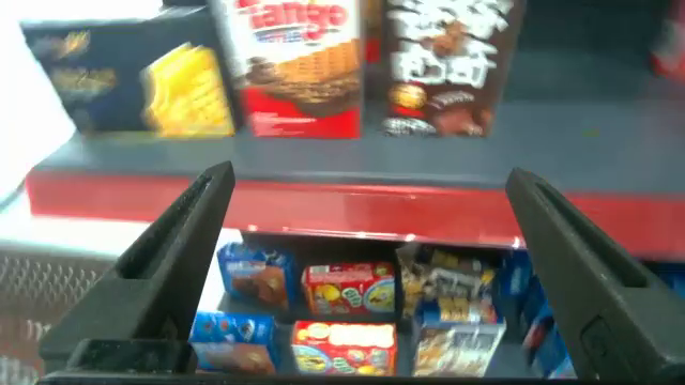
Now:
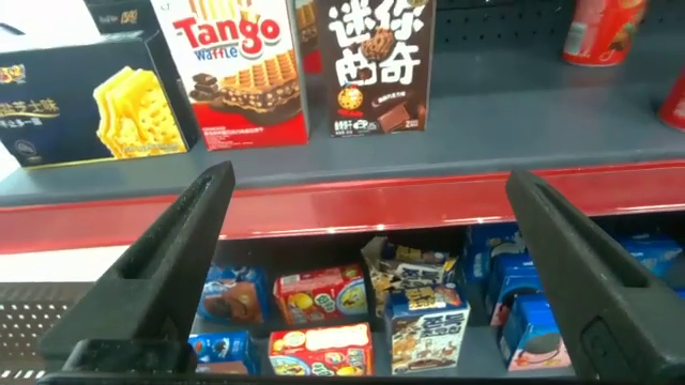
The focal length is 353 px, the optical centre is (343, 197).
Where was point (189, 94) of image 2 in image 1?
[244, 77]
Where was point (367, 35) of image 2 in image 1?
[442, 30]
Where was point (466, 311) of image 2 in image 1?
[500, 330]
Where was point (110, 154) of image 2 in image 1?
[160, 128]
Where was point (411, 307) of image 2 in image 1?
[443, 318]
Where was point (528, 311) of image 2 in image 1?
hidden
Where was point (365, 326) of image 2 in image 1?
[391, 328]
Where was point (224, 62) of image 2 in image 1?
[284, 46]
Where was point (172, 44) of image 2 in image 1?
[233, 23]
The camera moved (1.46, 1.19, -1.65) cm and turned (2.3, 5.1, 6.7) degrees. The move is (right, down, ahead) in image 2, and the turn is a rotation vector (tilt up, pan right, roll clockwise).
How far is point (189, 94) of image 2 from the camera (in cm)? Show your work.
Same point in image 1: (244, 77)
Lens distortion: small
With the camera's turn undone = (244, 77) rotated by (-2.3, -5.1, -6.7) degrees = (198, 103)
Parallax in x = 198 − 189 = 9 px, too small to triangulate
Depth ≈ 29.2 cm
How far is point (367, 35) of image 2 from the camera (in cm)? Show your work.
Same point in image 1: (442, 30)
Lens distortion: small
With the camera's turn undone = (442, 30) rotated by (-2.3, -5.1, -6.7) degrees = (389, 42)
Parallax in x = 389 − 367 = 22 px
Pixels from centre = 389 − 343 = 46 px
Depth = (focal length × move right − pixels from centre × move ahead) / parallax = (353 × 1.46 − 46 × (-1.65)) / 22 = (515.38 − (-75.9)) / 22 = 591.28 / 22 = 26.9 cm
